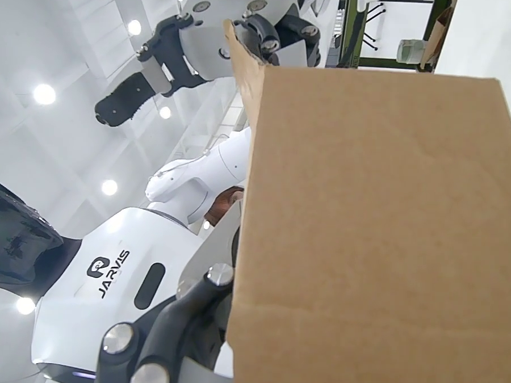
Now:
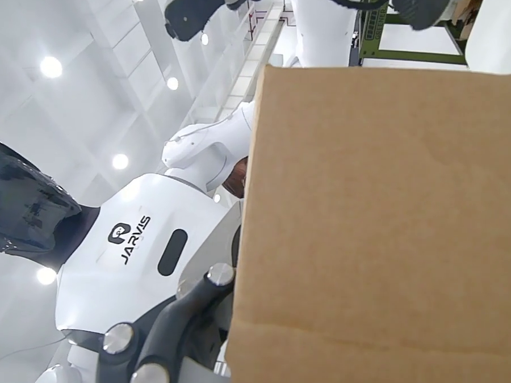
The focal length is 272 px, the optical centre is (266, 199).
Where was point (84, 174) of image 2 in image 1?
[71, 201]
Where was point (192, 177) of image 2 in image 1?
[174, 211]
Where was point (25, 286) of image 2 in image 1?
[2, 318]
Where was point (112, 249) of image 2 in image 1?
[90, 283]
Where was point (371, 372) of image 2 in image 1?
moved
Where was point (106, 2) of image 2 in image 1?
[102, 35]
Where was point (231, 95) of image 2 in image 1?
[222, 124]
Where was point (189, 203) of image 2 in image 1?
[169, 237]
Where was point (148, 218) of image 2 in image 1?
[127, 252]
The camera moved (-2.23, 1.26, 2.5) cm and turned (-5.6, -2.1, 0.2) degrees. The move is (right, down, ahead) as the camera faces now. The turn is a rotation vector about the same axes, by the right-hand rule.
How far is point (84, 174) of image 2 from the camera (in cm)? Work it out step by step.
Match in image 1: (71, 201)
Lens distortion: too large to triangulate
Depth ~ 385.6 cm
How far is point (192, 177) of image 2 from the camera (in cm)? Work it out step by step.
Match in image 1: (174, 211)
Lens distortion: small
Corrected for the turn = (174, 211) rotated by (5.6, 2.1, -0.2) degrees = (185, 185)
Parallax in y = 185 - 177 = 8 px, too small to triangulate
Depth ~ 53.0 cm
